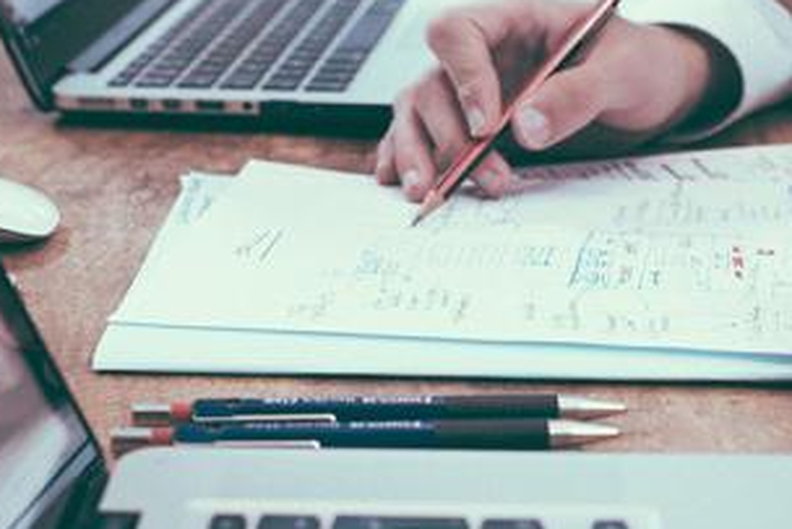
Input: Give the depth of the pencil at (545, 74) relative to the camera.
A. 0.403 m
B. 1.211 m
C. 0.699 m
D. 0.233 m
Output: C. 0.699 m
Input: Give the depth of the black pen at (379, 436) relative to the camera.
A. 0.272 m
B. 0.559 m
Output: B. 0.559 m
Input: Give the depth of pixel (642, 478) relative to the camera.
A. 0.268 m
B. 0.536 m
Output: B. 0.536 m
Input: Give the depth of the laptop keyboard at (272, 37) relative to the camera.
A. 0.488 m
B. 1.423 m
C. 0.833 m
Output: C. 0.833 m
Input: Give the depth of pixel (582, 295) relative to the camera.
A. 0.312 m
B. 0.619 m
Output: B. 0.619 m
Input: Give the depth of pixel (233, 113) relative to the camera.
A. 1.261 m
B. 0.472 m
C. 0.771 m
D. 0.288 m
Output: C. 0.771 m
